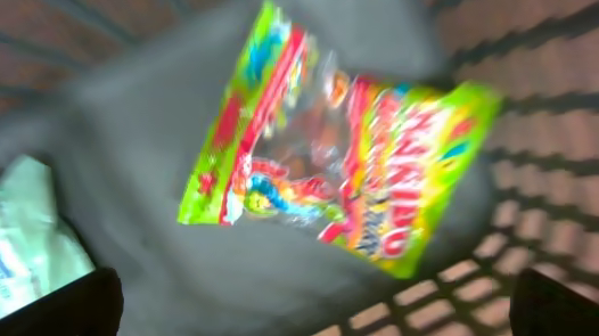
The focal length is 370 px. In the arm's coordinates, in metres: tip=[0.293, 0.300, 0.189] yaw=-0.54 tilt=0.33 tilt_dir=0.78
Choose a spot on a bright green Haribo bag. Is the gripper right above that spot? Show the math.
Bright green Haribo bag: at (336, 157)
Where the gripper would land: (290, 178)
Gap right in the picture ~ 0.031 m
Gap up in the picture ~ 0.014 m
Picture right, in the arm's axes = (cos(yaw), sin(yaw)) = (cos(-0.54), sin(-0.54)) = (0.858, -0.514)
Picture up, in the arm's axes = (-sin(yaw), cos(yaw)) = (0.514, 0.858)
Move = gap right * picture right + gap up * picture up = 0.031 * (0.858, -0.514) + 0.014 * (0.514, 0.858) = (0.034, -0.004) m
New position = tip + move = (0.293, 0.300) + (0.034, -0.004) = (0.327, 0.296) m
Length of the move = sqrt(0.034**2 + (-0.004)**2) = 0.034 m
Lined up (within 0.02 m)? 0.034 >= 0.02, so no
